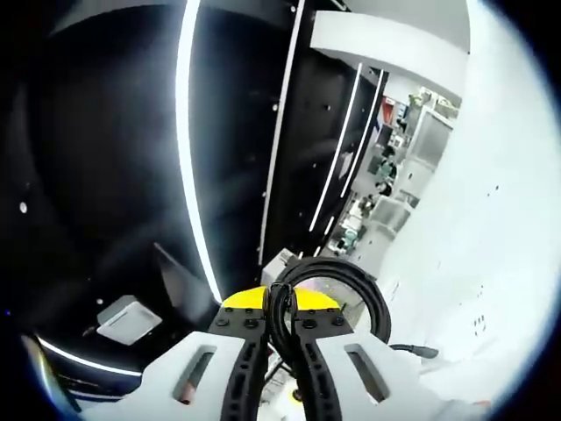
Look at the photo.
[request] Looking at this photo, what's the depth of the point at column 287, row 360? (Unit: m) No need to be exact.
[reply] 0.07 m
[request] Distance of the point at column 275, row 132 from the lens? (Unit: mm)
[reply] 2687 mm
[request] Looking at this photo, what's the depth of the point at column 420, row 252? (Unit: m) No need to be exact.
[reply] 0.47 m
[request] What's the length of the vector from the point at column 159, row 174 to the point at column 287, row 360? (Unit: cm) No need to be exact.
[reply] 208 cm
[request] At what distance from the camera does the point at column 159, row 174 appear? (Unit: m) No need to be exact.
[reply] 1.65 m
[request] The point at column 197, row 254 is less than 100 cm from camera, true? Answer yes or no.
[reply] no
